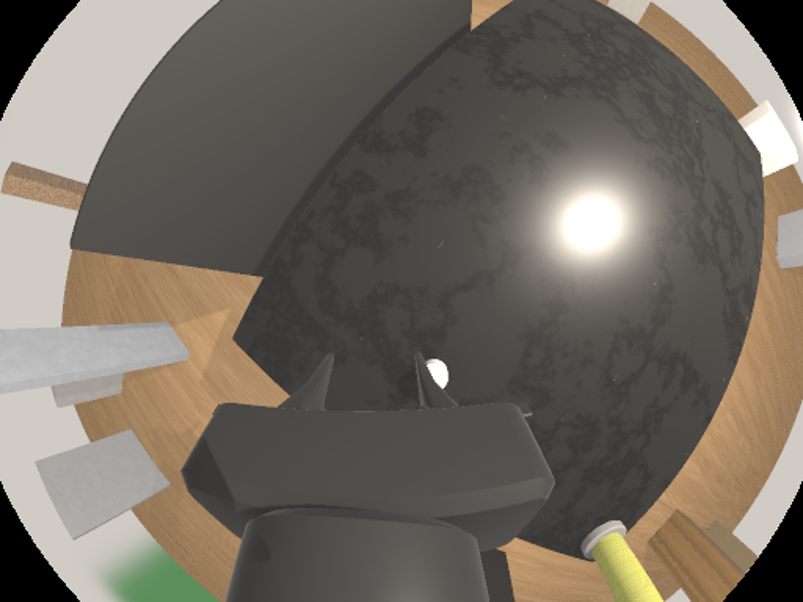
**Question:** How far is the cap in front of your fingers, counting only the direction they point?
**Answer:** 128 mm

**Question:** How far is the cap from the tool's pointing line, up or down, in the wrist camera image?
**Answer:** down by 110 mm

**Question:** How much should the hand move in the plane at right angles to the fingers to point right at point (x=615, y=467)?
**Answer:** right by 343 mm / down by 269 mm

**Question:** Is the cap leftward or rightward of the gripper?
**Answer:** right

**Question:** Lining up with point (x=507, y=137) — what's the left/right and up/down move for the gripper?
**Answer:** right by 167 mm / up by 160 mm

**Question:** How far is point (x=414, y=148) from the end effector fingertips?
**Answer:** 305 mm

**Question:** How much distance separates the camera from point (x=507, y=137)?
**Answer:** 307 mm

